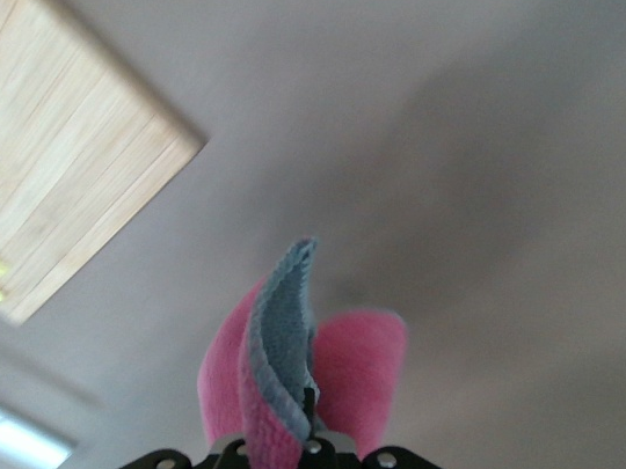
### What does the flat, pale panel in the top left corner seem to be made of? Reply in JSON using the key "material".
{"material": "wood"}

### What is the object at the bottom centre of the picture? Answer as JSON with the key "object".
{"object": "pink and grey-blue cloth"}

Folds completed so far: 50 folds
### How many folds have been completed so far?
50 folds

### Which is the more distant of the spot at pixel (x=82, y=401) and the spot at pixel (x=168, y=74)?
The spot at pixel (x=82, y=401) is the more distant one.

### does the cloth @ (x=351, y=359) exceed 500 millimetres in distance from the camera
no

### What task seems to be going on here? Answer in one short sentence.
The gripper seems to be holding and moving a folded cloth.

